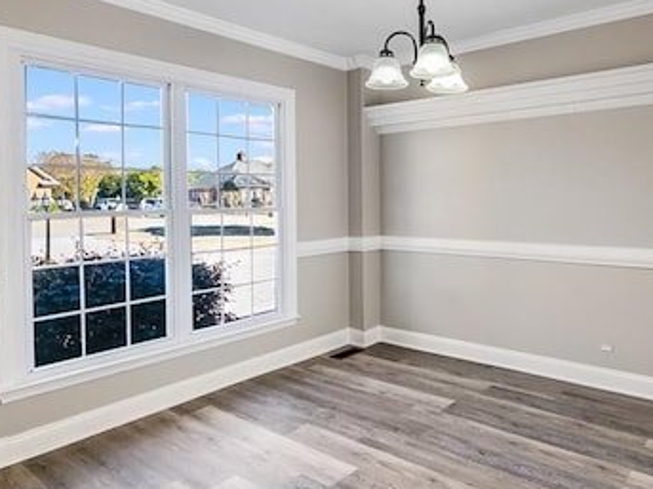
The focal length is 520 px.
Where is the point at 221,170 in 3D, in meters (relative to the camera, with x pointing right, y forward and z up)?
(-0.78, 4.16, 0.60)

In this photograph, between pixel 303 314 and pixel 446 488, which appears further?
pixel 303 314

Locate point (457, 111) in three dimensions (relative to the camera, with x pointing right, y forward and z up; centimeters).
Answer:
(114, 422, 115)

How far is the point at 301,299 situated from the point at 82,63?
2.45 m

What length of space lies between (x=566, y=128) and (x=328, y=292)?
8.38 ft

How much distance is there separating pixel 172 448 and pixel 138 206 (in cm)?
155

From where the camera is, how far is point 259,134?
4387 mm

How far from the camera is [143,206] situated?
3.74 meters

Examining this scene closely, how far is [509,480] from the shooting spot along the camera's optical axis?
260cm

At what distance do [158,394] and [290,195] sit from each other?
1.80 m

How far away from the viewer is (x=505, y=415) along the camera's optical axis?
3313 millimetres

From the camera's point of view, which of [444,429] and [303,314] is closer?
[444,429]

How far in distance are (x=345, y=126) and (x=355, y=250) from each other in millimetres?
1200

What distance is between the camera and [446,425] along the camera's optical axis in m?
3.26

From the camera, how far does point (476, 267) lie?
4.30 metres

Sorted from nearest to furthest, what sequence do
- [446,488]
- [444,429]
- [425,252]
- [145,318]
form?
[446,488] < [444,429] < [145,318] < [425,252]

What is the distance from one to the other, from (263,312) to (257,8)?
2406 mm

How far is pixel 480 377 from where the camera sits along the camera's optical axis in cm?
400

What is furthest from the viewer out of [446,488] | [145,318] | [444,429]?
[145,318]

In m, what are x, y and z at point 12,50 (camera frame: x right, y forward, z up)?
(-1.71, 3.08, 1.10)

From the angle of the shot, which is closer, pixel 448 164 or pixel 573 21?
pixel 573 21

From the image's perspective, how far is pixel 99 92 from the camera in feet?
11.4

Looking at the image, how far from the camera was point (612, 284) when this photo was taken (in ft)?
11.5
